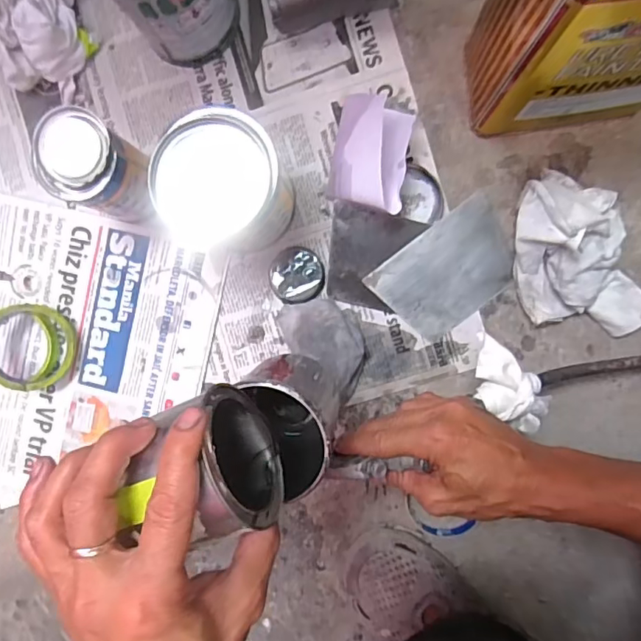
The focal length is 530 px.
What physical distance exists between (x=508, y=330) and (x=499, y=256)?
7.7cm

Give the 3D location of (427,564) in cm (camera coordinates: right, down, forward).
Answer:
(10.8, 24.7, 53.1)

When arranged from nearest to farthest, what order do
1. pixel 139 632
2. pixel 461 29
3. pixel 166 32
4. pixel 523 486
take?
pixel 139 632 < pixel 523 486 < pixel 166 32 < pixel 461 29

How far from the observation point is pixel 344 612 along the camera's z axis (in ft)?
1.882

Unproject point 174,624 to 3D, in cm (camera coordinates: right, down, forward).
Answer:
(-6.1, 12.7, 21.5)

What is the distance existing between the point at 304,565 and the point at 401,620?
116 mm

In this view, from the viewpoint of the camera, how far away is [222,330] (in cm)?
56.7

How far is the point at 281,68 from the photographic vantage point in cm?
55.4

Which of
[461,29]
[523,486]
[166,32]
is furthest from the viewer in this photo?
[461,29]

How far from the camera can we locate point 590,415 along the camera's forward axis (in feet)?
1.828

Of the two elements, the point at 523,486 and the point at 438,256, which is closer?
the point at 523,486

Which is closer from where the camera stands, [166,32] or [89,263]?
[166,32]

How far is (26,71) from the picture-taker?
547 millimetres

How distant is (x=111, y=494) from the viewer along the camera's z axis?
0.223 m

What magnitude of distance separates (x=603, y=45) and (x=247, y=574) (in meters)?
0.393

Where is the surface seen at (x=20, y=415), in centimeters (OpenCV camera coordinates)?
(-33.8, 10.8, 58.2)

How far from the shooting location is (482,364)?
1.468ft

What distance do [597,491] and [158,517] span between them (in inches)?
10.61

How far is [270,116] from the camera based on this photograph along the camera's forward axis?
1.833 ft

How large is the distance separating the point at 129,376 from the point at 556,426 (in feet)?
1.508

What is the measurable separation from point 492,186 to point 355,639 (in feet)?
1.655

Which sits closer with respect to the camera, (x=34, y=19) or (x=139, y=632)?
(x=139, y=632)

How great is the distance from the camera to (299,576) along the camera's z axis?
0.578 metres
